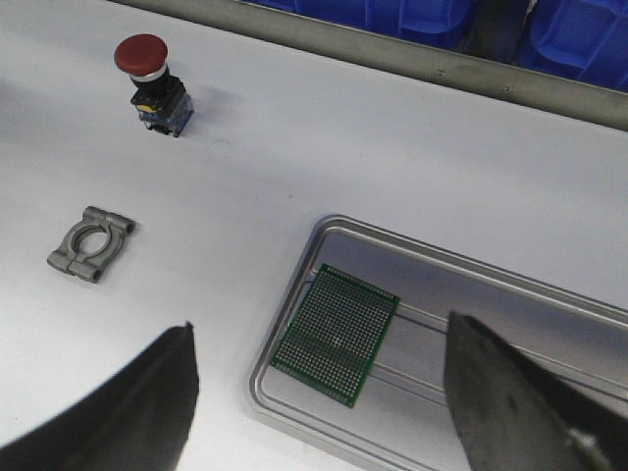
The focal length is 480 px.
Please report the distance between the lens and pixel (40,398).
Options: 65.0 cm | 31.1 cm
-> 31.1 cm
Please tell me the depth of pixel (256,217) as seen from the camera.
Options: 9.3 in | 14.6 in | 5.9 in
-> 14.6 in
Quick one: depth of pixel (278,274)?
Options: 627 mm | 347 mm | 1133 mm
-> 347 mm
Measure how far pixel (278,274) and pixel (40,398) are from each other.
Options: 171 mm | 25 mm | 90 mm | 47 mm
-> 171 mm
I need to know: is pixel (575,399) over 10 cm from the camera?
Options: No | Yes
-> No
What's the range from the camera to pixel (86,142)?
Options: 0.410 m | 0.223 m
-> 0.410 m
